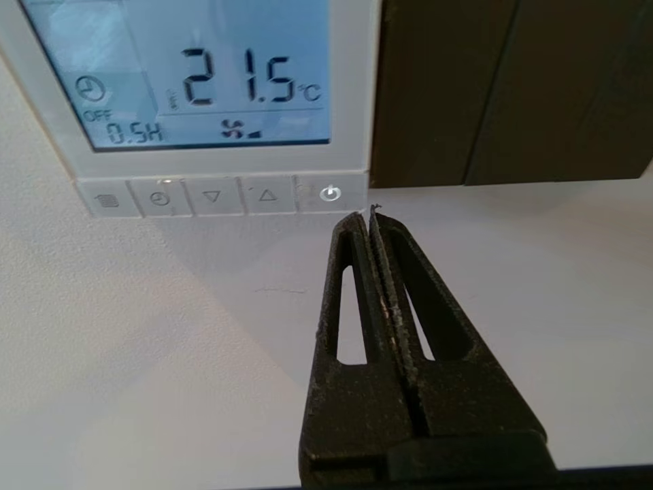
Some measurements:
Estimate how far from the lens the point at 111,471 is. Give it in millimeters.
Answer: About 292 mm.
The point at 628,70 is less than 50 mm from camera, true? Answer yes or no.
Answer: No.
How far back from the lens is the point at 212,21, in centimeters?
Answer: About 9.0 cm.
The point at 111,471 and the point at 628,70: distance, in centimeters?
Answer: About 34.9 cm.
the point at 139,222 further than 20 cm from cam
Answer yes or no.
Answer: No.
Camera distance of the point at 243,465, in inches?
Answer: About 11.5 in.
